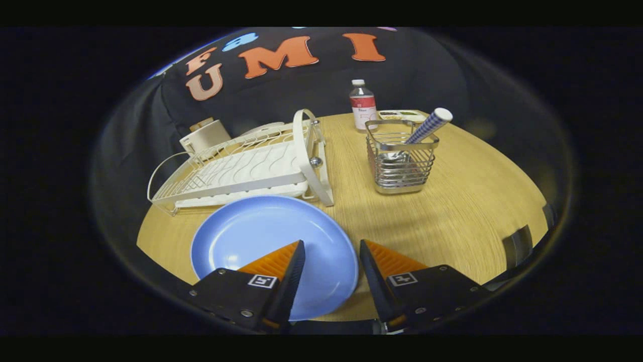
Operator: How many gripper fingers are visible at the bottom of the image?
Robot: Two gripper fingers are visible.
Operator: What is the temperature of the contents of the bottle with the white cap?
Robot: The temperature of the bottle's contents cannot be determined from the photo.
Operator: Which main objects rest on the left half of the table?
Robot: A white dish rack and a blue plate.
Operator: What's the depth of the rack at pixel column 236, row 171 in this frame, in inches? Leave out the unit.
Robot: 13.9
